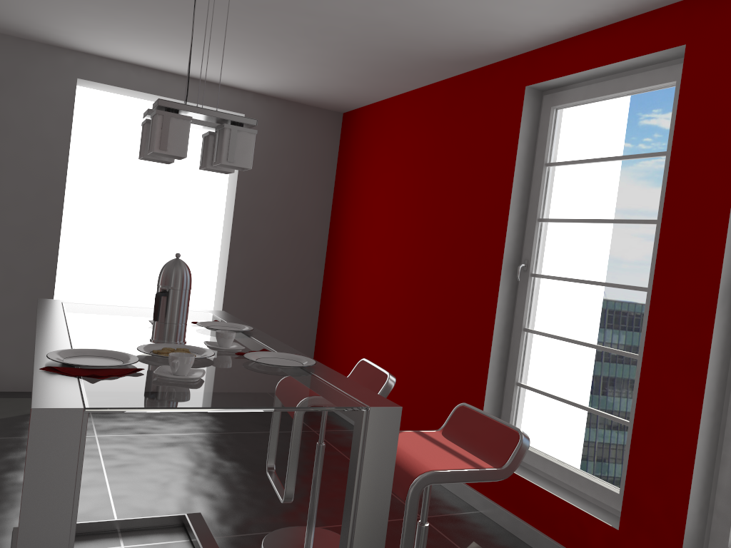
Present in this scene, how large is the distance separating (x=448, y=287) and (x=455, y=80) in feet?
4.53

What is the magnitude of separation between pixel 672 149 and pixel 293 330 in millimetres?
3773

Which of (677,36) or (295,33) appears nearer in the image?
(677,36)

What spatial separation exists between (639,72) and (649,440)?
5.63ft

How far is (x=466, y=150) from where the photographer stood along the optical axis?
4.02 meters

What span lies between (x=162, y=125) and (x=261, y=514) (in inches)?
82.8

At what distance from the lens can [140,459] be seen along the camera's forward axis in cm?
370

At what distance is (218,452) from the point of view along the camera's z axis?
3.99 meters

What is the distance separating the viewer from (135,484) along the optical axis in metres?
3.34

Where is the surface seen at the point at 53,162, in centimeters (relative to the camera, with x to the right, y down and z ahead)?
(-234, -84, 475)

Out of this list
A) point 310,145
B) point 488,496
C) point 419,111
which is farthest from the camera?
point 310,145

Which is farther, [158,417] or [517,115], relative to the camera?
[158,417]

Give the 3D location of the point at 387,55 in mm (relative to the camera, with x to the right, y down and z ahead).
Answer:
(140, -1365, 3948)

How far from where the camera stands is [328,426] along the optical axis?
4.87m

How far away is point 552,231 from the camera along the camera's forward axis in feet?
11.3

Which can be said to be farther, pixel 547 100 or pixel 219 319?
pixel 547 100

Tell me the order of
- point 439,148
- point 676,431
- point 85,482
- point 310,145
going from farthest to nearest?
point 310,145
point 439,148
point 85,482
point 676,431

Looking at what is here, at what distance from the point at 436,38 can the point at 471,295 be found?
149cm

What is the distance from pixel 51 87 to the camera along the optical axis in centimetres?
470

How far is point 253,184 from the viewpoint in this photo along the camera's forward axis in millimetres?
5460

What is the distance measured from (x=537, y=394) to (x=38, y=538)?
8.94 feet

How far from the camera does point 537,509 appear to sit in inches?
125

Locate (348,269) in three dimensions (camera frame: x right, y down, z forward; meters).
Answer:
(-0.15, -0.04, 5.38)
